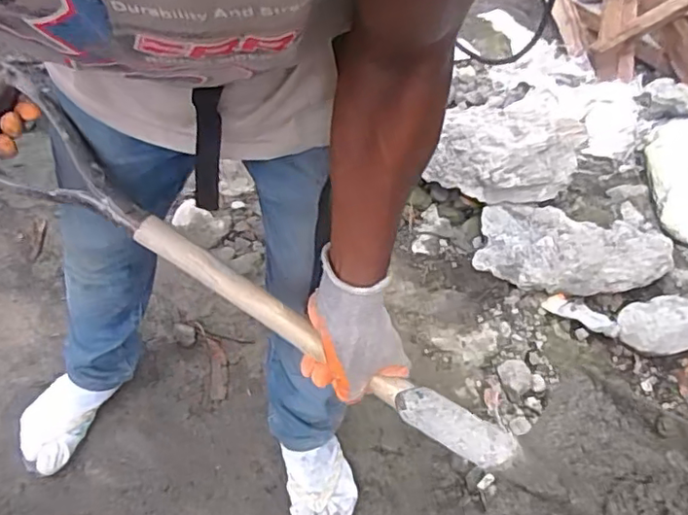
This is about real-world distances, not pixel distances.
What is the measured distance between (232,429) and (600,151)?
112.2 centimetres

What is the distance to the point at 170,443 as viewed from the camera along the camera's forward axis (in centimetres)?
99.2

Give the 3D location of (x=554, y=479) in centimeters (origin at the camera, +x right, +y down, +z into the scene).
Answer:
(19.6, 20.8, 55.6)

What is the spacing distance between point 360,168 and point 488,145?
2.906 ft

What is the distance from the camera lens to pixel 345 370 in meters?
0.51

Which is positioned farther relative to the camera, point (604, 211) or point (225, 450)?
point (604, 211)

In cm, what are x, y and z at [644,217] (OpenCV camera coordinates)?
(65.8, -8.8, 131.2)

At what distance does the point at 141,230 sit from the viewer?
0.58 metres

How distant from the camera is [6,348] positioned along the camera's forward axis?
1.07 m

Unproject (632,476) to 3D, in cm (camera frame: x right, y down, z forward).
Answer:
(26.1, 19.9, 54.1)

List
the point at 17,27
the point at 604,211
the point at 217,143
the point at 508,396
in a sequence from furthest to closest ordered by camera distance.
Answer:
1. the point at 604,211
2. the point at 508,396
3. the point at 217,143
4. the point at 17,27

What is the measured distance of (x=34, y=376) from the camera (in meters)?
1.05

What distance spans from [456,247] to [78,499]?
2.822 ft

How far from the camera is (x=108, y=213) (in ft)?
1.93

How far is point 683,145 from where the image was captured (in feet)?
4.54

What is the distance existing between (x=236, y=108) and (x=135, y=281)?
1.322 feet

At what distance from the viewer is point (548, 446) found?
566mm

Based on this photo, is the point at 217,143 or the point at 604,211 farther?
the point at 604,211

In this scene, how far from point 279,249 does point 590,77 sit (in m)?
1.43

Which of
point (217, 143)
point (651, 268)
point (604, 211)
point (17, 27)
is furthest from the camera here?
point (604, 211)

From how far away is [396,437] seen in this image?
1.02 m

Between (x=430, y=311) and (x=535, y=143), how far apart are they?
0.43m

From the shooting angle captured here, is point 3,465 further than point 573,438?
Yes
